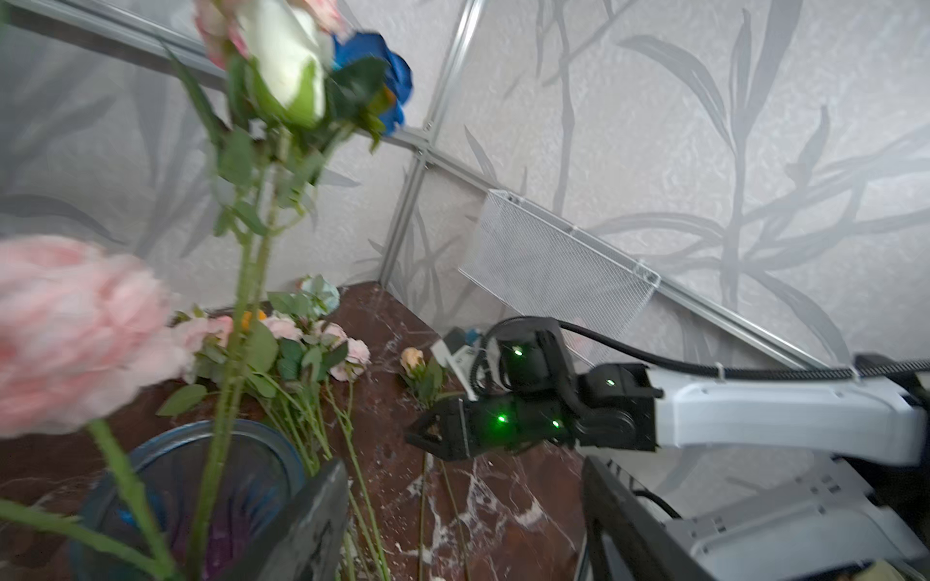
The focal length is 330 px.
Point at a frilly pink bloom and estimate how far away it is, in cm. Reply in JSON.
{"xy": [88, 344], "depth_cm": 11.7}
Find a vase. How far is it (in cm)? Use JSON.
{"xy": [263, 475], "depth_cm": 22.3}
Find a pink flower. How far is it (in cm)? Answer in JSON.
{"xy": [282, 328], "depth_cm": 49.7}
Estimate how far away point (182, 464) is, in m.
0.205
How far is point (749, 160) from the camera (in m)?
0.536
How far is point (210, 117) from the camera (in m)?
0.186
